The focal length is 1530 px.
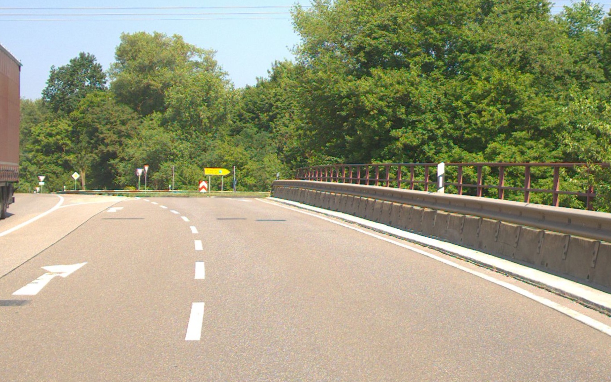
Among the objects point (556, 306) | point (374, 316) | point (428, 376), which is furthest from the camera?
point (556, 306)

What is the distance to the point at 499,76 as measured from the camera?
62.1 metres

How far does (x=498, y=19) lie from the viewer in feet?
216

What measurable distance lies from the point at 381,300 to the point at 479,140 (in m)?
51.0

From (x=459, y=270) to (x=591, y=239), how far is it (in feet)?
8.49

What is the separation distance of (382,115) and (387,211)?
26269 mm

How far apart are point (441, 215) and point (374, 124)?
3469 centimetres

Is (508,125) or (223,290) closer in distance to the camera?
(223,290)

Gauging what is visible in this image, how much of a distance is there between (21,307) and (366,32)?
180 feet

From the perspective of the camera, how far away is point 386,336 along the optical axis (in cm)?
1253

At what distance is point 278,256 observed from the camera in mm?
22141

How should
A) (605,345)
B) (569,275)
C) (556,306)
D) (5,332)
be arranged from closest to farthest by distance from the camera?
1. (605,345)
2. (5,332)
3. (556,306)
4. (569,275)

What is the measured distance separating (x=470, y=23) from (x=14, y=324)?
166ft

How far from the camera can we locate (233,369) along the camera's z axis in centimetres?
1059

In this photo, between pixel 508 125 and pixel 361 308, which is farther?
pixel 508 125

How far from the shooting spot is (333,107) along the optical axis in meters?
68.2

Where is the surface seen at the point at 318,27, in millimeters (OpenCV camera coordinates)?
(590, -7441, 69986)

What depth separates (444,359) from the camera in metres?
11.0

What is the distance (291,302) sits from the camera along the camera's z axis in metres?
15.1

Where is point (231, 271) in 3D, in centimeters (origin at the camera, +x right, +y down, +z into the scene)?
(-94, 101, 1941)

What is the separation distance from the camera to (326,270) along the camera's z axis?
64.0 feet

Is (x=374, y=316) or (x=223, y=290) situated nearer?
(x=374, y=316)

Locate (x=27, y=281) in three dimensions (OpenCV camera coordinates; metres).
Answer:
(-3.21, 1.04, 17.85)
